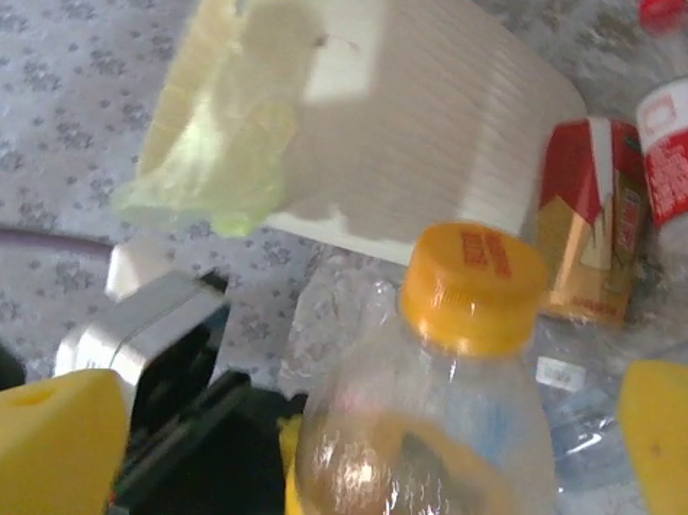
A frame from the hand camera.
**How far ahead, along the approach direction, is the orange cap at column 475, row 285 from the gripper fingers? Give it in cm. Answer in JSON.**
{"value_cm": 2.4}

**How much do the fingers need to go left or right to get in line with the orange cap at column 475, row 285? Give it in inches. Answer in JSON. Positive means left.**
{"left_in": -0.8}

